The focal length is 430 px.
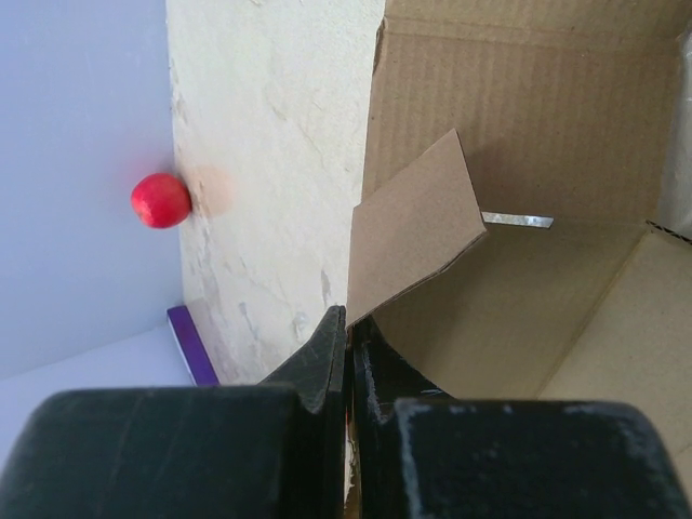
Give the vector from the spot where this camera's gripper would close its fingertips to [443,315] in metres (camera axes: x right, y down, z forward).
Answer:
(0.034, 0.000, 0.006)

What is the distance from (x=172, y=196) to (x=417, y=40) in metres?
0.544

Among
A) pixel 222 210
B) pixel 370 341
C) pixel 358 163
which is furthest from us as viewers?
pixel 222 210

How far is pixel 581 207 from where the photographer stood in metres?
0.139

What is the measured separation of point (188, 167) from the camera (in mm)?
574

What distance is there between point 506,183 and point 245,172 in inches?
13.00

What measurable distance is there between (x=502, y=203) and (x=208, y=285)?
0.613m

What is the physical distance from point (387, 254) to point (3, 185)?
60.1 centimetres

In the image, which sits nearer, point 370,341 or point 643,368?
point 370,341

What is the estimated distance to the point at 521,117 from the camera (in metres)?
0.125

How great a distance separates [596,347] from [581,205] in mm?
66

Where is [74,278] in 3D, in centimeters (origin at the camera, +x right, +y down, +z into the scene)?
(-45.2, 2.0, 67.9)

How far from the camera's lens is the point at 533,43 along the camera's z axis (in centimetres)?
11.7

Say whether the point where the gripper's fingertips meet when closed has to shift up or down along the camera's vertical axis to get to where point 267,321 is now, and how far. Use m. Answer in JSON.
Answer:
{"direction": "down", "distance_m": 0.047}

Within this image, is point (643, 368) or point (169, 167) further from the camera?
point (169, 167)

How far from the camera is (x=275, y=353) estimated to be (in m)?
0.509

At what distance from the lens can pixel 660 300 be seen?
0.481 feet

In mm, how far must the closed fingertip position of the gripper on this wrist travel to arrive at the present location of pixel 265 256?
307

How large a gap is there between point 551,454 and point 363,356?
0.224 ft

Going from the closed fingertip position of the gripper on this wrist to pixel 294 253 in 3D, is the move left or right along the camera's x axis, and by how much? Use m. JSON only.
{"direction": "left", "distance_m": 0.052}

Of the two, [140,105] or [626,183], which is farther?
[140,105]

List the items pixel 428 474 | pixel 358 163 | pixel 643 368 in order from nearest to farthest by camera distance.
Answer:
pixel 428 474 < pixel 643 368 < pixel 358 163

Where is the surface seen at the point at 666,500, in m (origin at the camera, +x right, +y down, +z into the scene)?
(0.021, 0.016, 0.029)

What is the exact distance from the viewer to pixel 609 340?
16.6 centimetres

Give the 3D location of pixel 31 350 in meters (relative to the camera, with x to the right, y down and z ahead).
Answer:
(-0.571, 0.150, 0.743)

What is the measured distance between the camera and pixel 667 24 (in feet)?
0.399

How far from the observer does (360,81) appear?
0.244 meters
